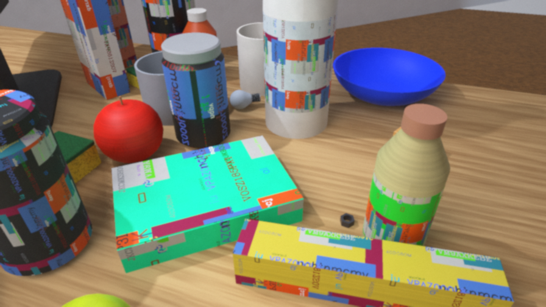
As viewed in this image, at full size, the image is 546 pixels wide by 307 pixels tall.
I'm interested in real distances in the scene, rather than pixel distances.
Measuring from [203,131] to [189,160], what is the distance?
0.205ft

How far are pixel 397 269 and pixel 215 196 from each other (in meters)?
0.178

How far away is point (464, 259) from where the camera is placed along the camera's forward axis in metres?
0.294

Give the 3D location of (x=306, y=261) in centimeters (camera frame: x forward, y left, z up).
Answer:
(29.4, -2.6, -8.4)

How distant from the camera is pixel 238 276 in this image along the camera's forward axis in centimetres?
31.9

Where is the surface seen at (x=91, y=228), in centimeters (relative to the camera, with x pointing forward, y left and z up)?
(36.9, 17.7, -7.3)

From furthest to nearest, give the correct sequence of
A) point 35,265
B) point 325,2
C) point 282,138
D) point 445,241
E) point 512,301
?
1. point 282,138
2. point 325,2
3. point 445,241
4. point 35,265
5. point 512,301

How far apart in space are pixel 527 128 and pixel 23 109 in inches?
23.14

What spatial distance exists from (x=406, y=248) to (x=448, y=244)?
0.083 metres

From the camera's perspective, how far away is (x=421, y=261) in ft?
0.962

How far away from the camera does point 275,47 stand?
44.3cm

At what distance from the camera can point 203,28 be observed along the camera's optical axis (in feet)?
1.941

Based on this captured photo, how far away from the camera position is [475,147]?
48.6cm

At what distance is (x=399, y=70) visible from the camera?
0.638m

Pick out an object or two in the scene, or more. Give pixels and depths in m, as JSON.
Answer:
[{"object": "bulb", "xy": [243, 98], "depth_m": 0.553}, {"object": "box", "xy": [365, 269], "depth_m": 0.288}, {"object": "nut", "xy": [347, 223], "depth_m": 0.373}, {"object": "book", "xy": [198, 200], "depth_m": 0.364}]

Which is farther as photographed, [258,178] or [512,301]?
[258,178]

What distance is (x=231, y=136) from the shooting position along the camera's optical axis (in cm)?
51.1

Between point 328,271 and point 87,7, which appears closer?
point 328,271
